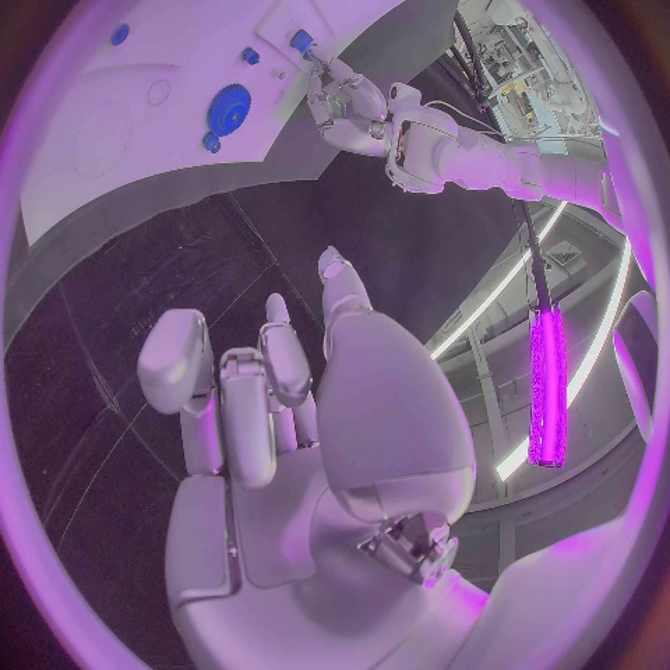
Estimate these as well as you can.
1. Along the viewing direction, how far away is the spot at column 337, row 190 in cm? Format: JSON
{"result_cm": 83.5}
2. Along the viewing direction, how far away is the spot at column 257, row 182 in cm? Format: JSON
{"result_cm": 36.5}
3. Along the viewing direction, how far away is the spot at column 415, row 260 in cm? Format: JSON
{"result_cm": 99.9}
4. Along the viewing direction, how far away is the spot at column 402, row 302 in cm? Format: JSON
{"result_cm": 107.6}
5. Along the viewing direction, how far away is the spot at column 242, row 159 in cm? Format: JSON
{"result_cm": 26.2}
